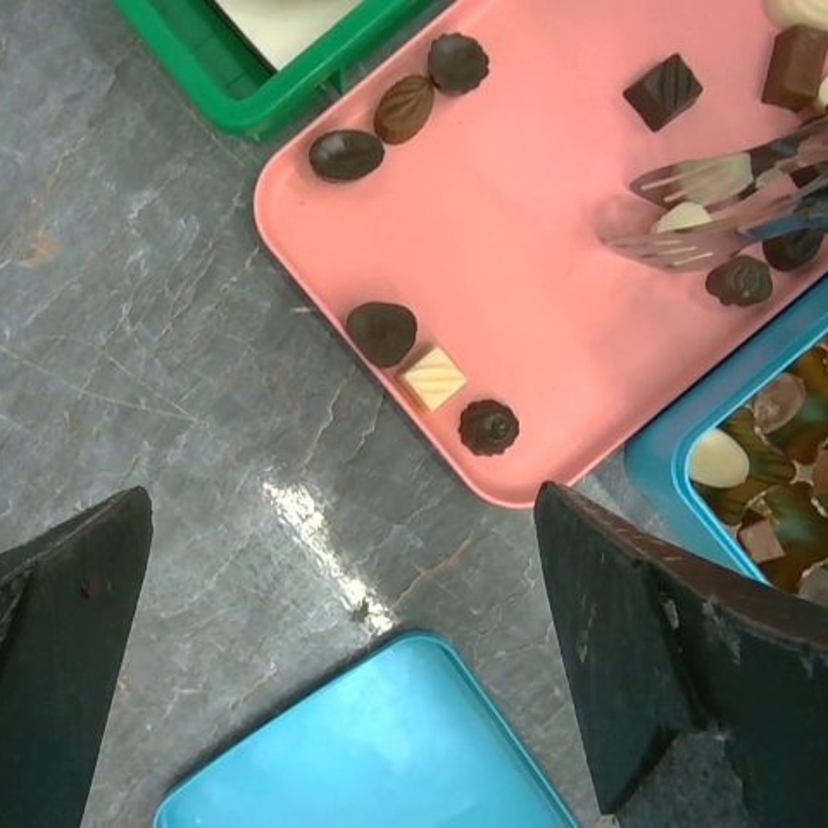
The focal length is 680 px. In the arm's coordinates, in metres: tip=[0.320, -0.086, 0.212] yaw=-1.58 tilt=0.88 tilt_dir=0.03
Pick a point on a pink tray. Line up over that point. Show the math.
Pink tray: at (471, 232)
Spot straight below the gripper: (362, 453)
Error right in the image ≈ 0.056 m
Error up in the image ≈ 0.113 m
Image right, in the arm's axes = (cos(yaw), sin(yaw)) = (cos(-1.58), sin(-1.58)) = (-0.009, -1.000)
Image up, in the arm's axes = (-sin(yaw), cos(yaw)) = (1.000, -0.009)
Move = error right × image right + error up × image up = 0.056 × (-0.009, -1.000) + 0.113 × (1.000, -0.009) = (0.112, -0.057) m
Target = tip + move = (0.320, -0.086) + (0.112, -0.057) = (0.432, -0.143) m
Distance to move = √(0.112² + (-0.057)²) = 0.126 m
Lined up to begin with (within 0.02 m)? 0.126 ≥ 0.02, so no
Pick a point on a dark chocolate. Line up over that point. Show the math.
Dark chocolate: at (668, 90)
Spot straight below the gripper: (362, 453)
Error right in the image ≈ 0.150 m
Error up in the image ≈ 0.178 m
Image right, in the arm's axes = (cos(yaw), sin(yaw)) = (cos(-1.58), sin(-1.58)) = (-0.009, -1.000)
Image up, in the arm's axes = (-sin(yaw), cos(yaw)) = (1.000, -0.009)
Move = error right × image right + error up × image up = 0.150 × (-0.009, -1.000) + 0.178 × (1.000, -0.009) = (0.177, -0.152) m
Target = tip + move = (0.320, -0.086) + (0.177, -0.152) = (0.497, -0.238) m
Distance to move = √(0.177² + (-0.152)²) = 0.233 m
Lined up to begin with (within 0.02 m)? 0.233 ≥ 0.02, so no
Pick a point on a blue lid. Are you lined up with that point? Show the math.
Blue lid: at (399, 746)
Spot straight below the gripper: (362, 453)
Error right in the image ≈ 0.018 m
Error up in the image ≈ -0.153 m
Image right, in the arm's axes = (cos(yaw), sin(yaw)) = (cos(-1.58), sin(-1.58)) = (-0.009, -1.000)
Image up, in the arm's axes = (-sin(yaw), cos(yaw)) = (1.000, -0.009)
Move = error right × image right + error up × image up = 0.018 × (-0.009, -1.000) + (-0.153) × (1.000, -0.009) = (-0.153, -0.017) m
Target = tip + move = (0.320, -0.086) + (-0.153, -0.017) = (0.167, -0.103) m
Distance to move = √((-0.153)² + (-0.017)²) = 0.154 m
Lined up (within 0.02 m)? 0.154 ≥ 0.02, so no
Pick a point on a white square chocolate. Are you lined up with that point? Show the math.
White square chocolate: at (433, 378)
Spot straight below the gripper: (362, 453)
Error right in the image ≈ 0.035 m
Error up in the image ≈ 0.037 m
Image right, in the arm's axes = (cos(yaw), sin(yaw)) = (cos(-1.58), sin(-1.58)) = (-0.009, -1.000)
Image up, in the arm's axes = (-sin(yaw), cos(yaw)) = (1.000, -0.009)
Move = error right × image right + error up × image up = 0.035 × (-0.009, -1.000) + 0.037 × (1.000, -0.009) = (0.037, -0.035) m
Target = tip + move = (0.320, -0.086) + (0.037, -0.035) = (0.357, -0.121) m
Distance to move = √(0.037² + (-0.035)²) = 0.051 m
Lined up (within 0.02 m)? 0.051 ≥ 0.02, so no
